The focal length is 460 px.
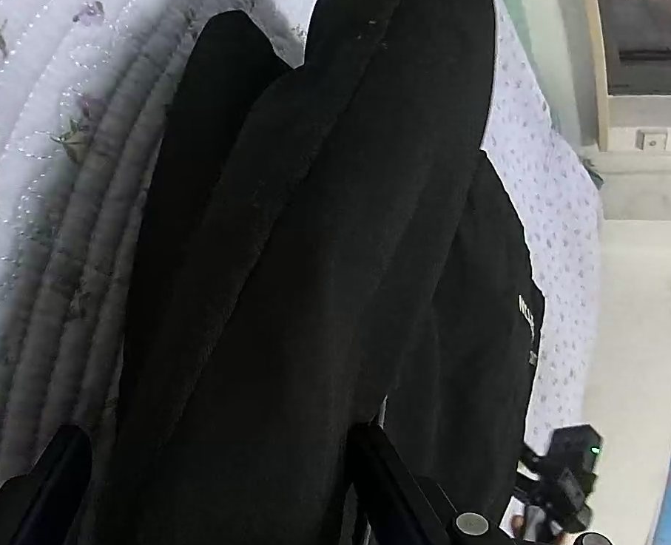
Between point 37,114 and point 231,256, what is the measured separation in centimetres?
7.5

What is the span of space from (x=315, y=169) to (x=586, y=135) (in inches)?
46.73

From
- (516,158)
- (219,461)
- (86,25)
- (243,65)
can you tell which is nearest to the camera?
(219,461)

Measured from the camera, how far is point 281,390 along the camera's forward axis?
9.5 centimetres

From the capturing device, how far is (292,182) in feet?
0.344

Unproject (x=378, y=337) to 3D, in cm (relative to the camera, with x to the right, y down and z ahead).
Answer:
(1.2, 1.8, 12.7)

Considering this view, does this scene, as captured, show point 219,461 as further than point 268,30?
No

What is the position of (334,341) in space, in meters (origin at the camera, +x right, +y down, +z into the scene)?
(0.000, 0.016, 0.105)

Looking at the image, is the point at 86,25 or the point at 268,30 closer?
the point at 86,25

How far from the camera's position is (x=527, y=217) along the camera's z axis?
77.8 cm

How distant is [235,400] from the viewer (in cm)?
9.2

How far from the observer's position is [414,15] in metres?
0.125

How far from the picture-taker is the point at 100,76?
0.124m

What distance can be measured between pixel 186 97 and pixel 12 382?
112mm

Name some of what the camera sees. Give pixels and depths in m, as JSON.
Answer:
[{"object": "large black garment", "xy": [309, 287], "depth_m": 0.101}]

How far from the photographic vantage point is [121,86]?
13.2 centimetres

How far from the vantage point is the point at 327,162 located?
0.109m

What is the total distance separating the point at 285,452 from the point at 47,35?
0.134m
